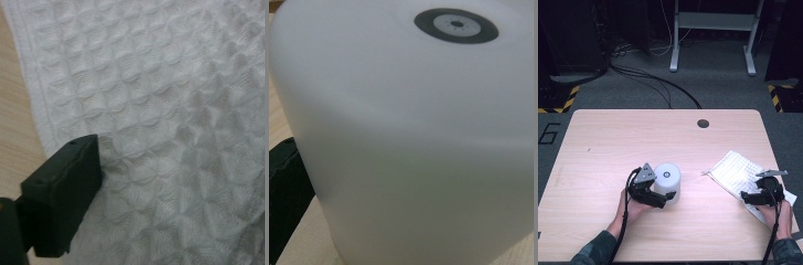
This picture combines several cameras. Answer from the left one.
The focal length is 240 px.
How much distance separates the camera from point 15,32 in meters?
0.136

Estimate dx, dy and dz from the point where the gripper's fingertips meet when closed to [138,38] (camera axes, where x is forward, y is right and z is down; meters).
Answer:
(0.011, -0.024, -0.056)

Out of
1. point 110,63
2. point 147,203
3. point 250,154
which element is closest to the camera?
point 250,154

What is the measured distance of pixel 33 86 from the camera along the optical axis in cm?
12.1

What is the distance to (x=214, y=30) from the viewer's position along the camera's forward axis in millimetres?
112

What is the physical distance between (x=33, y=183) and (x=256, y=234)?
6.9cm

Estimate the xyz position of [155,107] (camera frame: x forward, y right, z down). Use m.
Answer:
(0.107, 0.010, -0.011)

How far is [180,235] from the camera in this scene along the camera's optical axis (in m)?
0.082

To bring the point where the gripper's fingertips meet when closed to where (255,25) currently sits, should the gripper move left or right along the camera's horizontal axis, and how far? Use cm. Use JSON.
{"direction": "right", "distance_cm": 2.3}

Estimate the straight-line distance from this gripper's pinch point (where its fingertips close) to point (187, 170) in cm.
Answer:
1.9

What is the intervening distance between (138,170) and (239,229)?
44 millimetres

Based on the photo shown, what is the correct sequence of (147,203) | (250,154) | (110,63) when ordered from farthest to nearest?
(110,63) → (147,203) → (250,154)

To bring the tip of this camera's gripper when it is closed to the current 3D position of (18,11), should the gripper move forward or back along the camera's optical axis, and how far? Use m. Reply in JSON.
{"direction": "forward", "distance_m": 0.029}

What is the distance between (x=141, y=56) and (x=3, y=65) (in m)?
0.073

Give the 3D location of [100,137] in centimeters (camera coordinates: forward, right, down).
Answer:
(10.5, -1.3, 0.2)

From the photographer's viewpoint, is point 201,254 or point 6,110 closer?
point 201,254

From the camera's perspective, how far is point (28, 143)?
118 millimetres

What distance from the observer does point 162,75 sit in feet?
0.365

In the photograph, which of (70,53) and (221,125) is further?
(70,53)

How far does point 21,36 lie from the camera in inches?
5.25

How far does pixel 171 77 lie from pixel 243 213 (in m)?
0.067

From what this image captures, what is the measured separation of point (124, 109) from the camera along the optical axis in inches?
4.26

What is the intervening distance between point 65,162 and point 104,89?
0.051 m

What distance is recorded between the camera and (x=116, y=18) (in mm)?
126

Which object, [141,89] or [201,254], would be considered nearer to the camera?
[201,254]

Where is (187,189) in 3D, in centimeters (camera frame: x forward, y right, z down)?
(8.9, 2.1, 2.2)
